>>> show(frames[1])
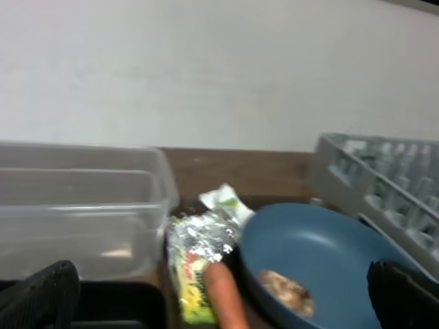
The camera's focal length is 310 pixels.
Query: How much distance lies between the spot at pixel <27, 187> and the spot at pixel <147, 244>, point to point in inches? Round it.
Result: 7 inches
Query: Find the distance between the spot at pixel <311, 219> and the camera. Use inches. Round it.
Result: 17 inches
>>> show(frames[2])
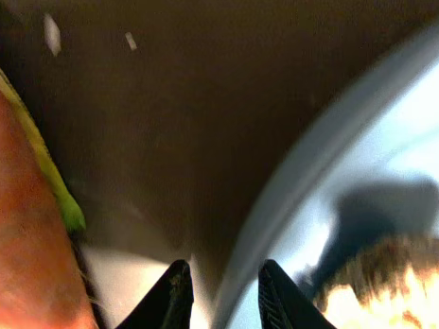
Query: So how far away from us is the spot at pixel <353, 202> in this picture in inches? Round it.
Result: 4 inches
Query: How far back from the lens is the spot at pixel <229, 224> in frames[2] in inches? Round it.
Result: 4 inches
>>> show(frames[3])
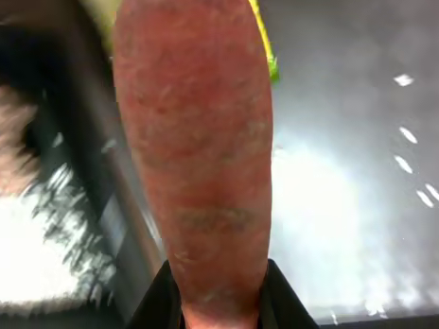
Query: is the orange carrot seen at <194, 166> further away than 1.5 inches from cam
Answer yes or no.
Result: yes
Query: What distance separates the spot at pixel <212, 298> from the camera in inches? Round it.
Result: 3 inches
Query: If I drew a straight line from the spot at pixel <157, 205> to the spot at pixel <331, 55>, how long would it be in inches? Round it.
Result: 4 inches
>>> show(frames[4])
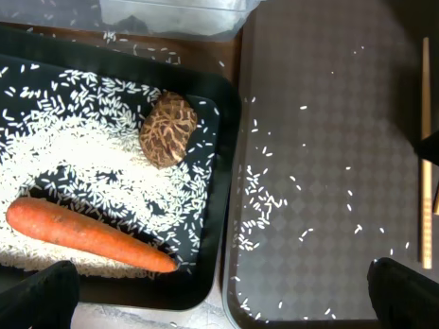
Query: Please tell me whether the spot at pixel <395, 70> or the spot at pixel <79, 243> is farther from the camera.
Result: the spot at pixel <395, 70>
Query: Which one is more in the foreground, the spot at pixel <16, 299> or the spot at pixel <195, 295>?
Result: the spot at pixel <16, 299>
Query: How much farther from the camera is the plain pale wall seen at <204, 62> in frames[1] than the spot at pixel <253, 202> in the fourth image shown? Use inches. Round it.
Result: 12 inches
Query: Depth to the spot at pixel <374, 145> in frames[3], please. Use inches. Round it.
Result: 5 inches
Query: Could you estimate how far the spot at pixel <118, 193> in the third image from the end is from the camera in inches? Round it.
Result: 4 inches
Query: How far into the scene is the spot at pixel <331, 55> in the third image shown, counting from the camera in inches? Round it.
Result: 5 inches
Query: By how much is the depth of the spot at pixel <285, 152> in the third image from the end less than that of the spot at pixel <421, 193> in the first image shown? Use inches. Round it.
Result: 21 inches
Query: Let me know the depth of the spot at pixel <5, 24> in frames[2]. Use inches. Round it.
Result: 3 inches
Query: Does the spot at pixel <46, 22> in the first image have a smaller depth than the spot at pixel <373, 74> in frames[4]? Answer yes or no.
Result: no
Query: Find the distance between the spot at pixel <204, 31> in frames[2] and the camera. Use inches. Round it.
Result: 3 inches
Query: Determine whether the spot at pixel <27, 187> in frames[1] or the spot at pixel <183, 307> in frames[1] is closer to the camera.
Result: the spot at pixel <183, 307> in frames[1]
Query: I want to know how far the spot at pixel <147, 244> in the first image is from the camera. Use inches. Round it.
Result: 12 inches
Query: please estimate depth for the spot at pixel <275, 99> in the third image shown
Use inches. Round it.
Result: 5 inches
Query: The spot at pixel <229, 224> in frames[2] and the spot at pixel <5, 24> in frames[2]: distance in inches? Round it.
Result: 3 inches
